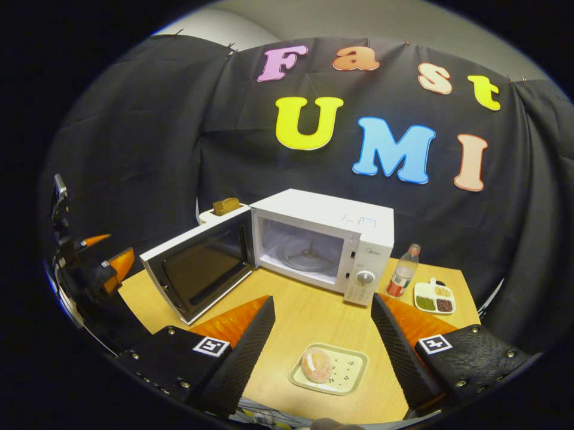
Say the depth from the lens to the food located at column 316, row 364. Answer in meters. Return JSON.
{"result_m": 0.27}
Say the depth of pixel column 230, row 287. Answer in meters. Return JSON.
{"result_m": 0.51}
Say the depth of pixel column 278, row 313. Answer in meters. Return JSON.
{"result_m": 0.45}
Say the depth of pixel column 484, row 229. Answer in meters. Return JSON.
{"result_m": 0.54}
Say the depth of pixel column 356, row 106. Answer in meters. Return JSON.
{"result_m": 0.71}
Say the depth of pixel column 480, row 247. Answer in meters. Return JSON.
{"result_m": 0.56}
